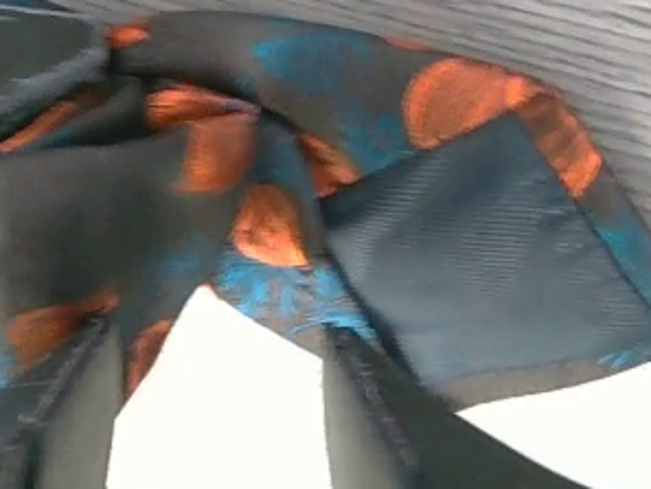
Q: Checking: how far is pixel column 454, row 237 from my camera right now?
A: 149 millimetres.
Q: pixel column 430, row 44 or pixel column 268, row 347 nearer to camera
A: Pixel column 430, row 44.
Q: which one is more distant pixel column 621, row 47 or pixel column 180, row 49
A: Pixel column 180, row 49.
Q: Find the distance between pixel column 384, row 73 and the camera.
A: 141 millimetres.
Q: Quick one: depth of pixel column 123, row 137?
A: 139 millimetres.
